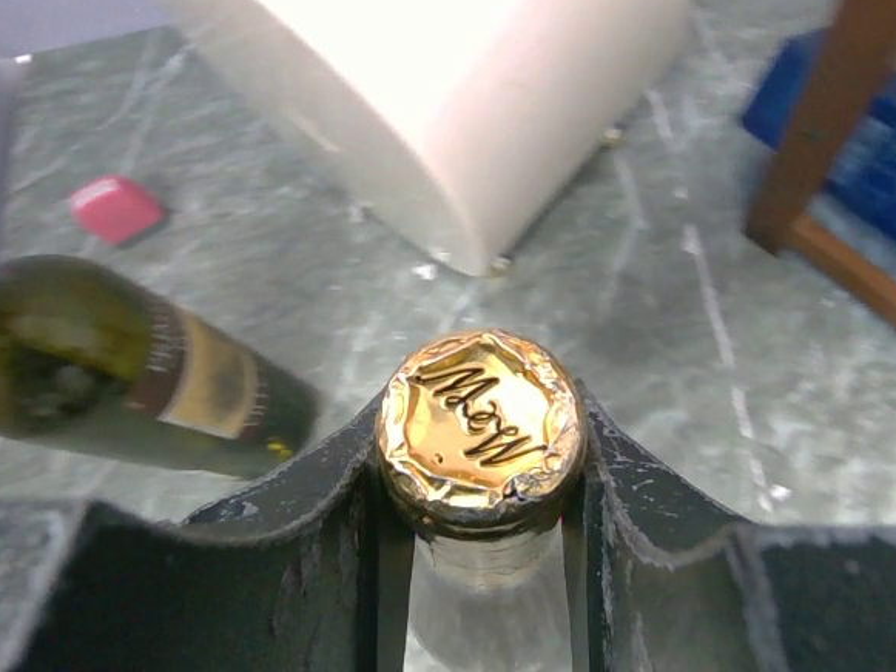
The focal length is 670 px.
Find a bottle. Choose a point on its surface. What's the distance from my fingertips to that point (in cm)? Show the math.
Where the fingertips would meet: at (498, 384), depth ≈ 14.9 cm
Bottle: at (84, 367), depth ≈ 24.6 cm
Ahead = object depth - fingertip depth = 24.6 - 14.9 = 9.7 cm
Right of the fingertips ≈ -15.9 cm
Down from the fingertips ≈ 0.5 cm
Straight-line distance = √(ahead² + right² + down²) = √(9.7² + (-15.9)² + 0.5²) = 18.6 cm
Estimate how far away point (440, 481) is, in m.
0.085
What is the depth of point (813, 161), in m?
0.331
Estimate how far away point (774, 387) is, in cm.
39.9
